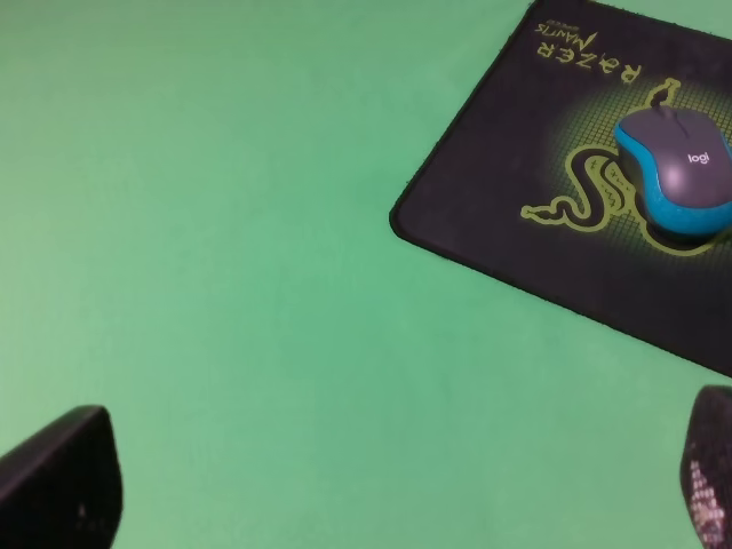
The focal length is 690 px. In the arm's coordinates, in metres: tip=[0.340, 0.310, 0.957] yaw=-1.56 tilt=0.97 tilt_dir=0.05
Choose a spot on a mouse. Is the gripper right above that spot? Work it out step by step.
Mouse: pixel (675, 154)
Spot straight below the gripper: below the picture
Gap right in the picture: about 0.159 m
Gap up in the picture: about 0.226 m
Picture right, in the arm's axes = (cos(yaw), sin(yaw)) = (cos(-1.56), sin(-1.56)) = (0.011, -1.000)
Picture up, in the arm's axes = (-sin(yaw), cos(yaw)) = (1.000, 0.011)
Move = gap right * picture right + gap up * picture up = 0.159 * (0.011, -1.000) + 0.226 * (1.000, 0.011) = (0.228, -0.157) m
New position = tip + move = (0.340, 0.310) + (0.228, -0.157) = (0.568, 0.153) m
Length of the move = sqrt(0.228^2 + (-0.157)^2) = 0.277 m
Lined up (within 0.02 m)? 0.277 >= 0.02, so no
